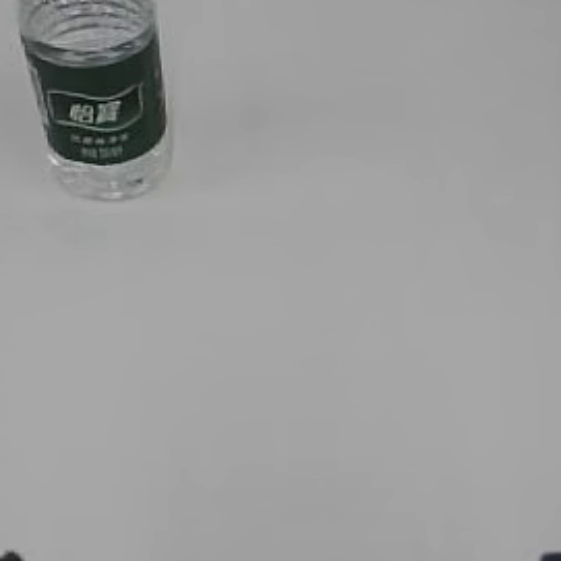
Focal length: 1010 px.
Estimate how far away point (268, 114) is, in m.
0.54
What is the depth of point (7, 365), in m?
0.43
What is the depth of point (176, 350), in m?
0.44
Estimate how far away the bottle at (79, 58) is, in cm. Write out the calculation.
True span ~ 5.8 cm
Edge pixels: (26, 65), (160, 48)
Span in the image = sqrt((160 - 26)**2 + (65 - 48)**2) = 135 px
Depth = focal length * true span / span in the image = 1010 * 5.8 / 135 = 43.4 cm
